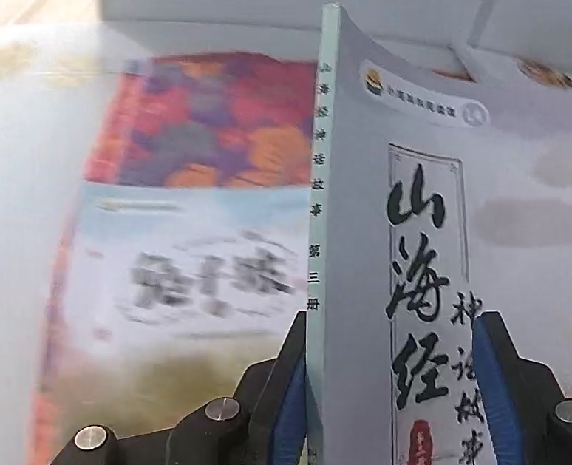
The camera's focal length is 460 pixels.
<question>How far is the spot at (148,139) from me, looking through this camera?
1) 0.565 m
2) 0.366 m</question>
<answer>2</answer>
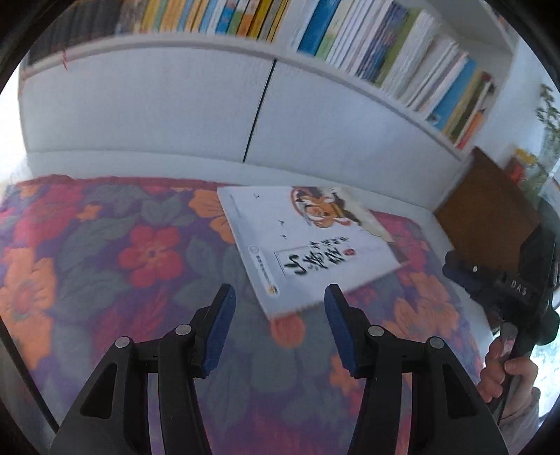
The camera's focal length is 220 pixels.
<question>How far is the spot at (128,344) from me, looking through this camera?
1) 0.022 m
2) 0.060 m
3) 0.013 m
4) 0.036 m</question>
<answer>2</answer>
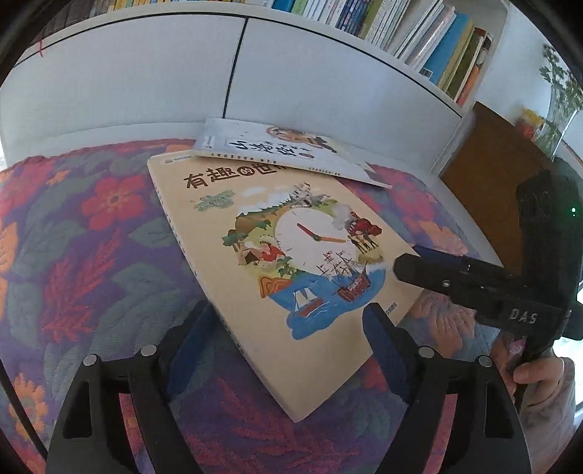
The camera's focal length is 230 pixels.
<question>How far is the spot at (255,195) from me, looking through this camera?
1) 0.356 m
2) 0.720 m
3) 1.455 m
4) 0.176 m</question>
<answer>4</answer>
